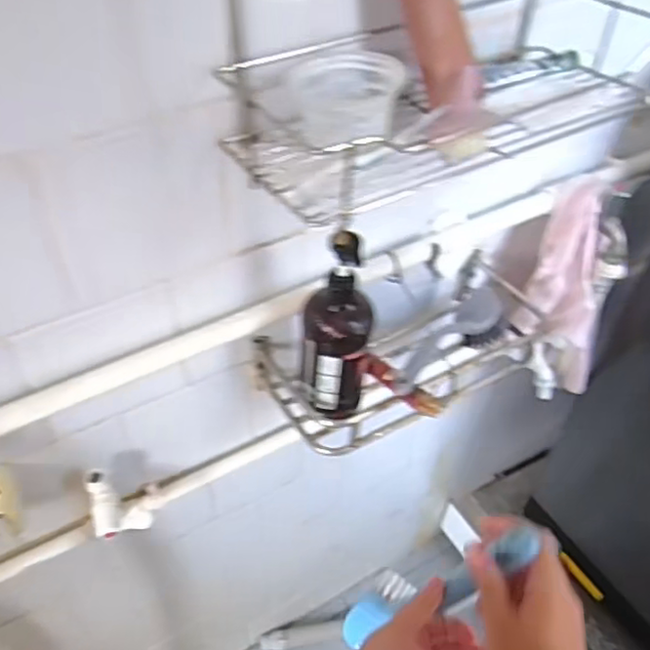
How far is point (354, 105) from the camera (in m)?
0.474
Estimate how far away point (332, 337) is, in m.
0.597
